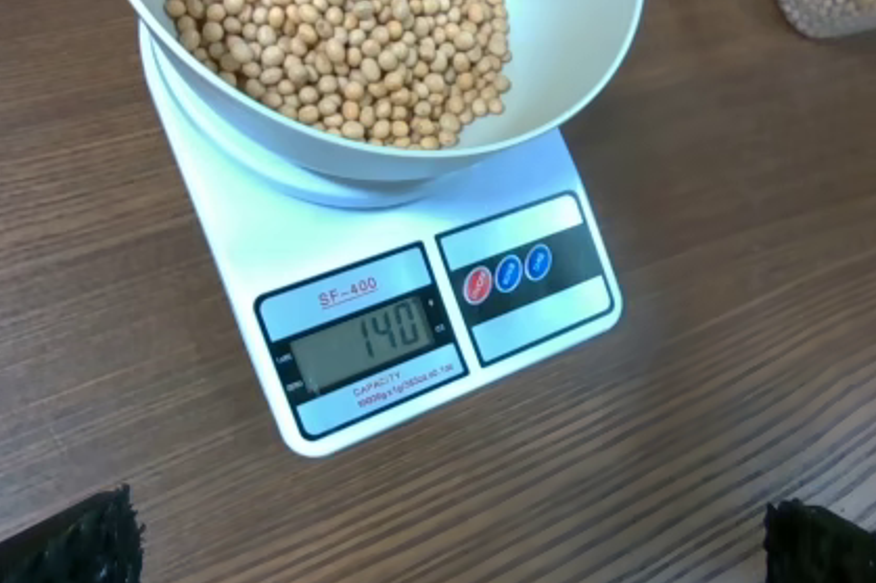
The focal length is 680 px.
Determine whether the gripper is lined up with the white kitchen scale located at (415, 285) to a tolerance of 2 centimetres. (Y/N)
N.
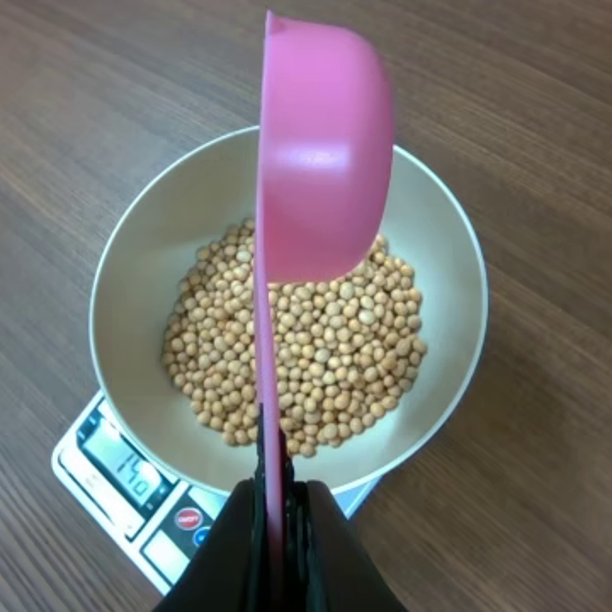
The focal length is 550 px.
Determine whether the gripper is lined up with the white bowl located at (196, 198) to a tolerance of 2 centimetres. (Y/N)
N.
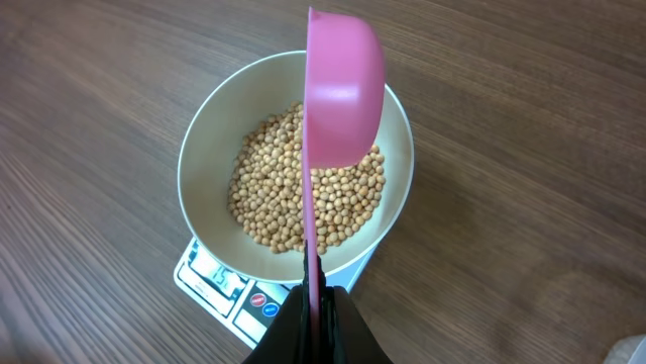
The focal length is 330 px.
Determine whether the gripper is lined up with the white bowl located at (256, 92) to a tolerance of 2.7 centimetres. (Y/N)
N.
